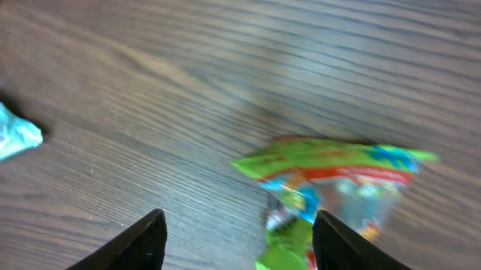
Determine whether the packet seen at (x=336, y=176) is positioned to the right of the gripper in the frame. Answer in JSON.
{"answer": true}
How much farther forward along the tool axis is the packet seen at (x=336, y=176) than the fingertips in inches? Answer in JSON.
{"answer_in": 3.0}
